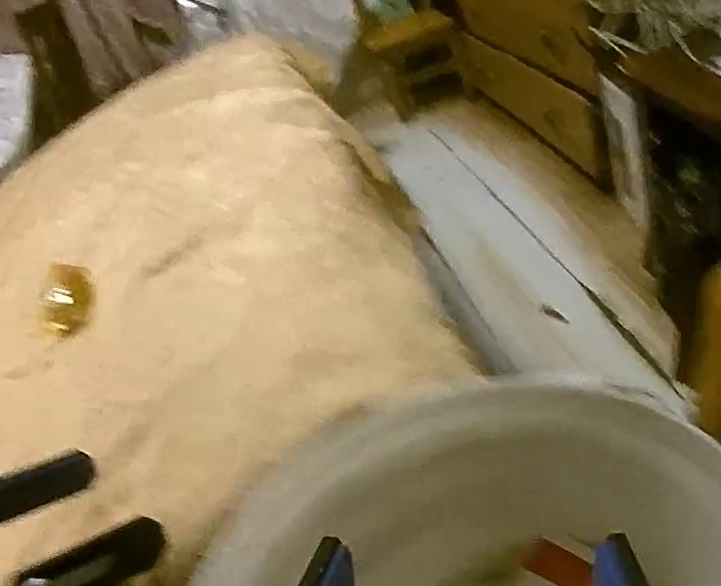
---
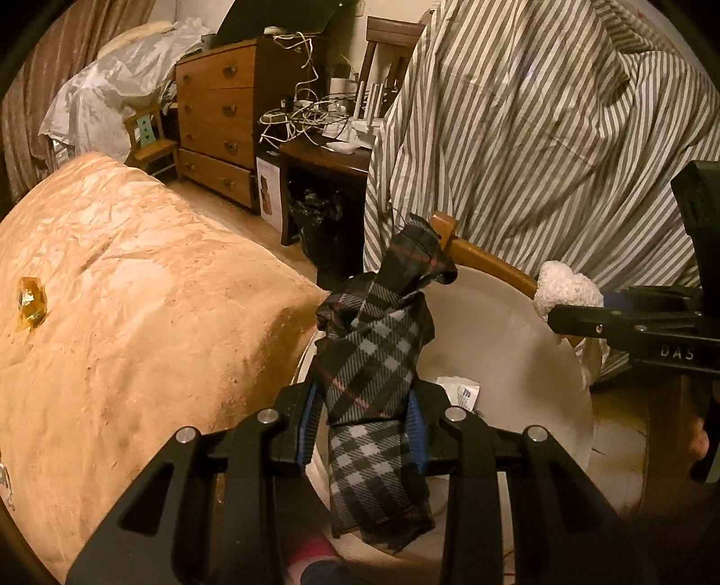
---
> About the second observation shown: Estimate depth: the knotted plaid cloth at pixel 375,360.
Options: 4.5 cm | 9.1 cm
9.1 cm
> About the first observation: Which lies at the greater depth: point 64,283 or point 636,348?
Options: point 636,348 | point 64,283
point 636,348
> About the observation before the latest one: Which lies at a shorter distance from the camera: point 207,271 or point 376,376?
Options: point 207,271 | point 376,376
point 376,376
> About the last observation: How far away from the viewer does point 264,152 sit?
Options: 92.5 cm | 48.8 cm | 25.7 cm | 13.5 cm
92.5 cm
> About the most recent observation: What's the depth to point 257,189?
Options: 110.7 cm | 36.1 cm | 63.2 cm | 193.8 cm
110.7 cm
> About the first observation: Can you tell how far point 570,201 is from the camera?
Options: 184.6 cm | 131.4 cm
131.4 cm
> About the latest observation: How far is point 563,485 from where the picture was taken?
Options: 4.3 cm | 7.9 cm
4.3 cm
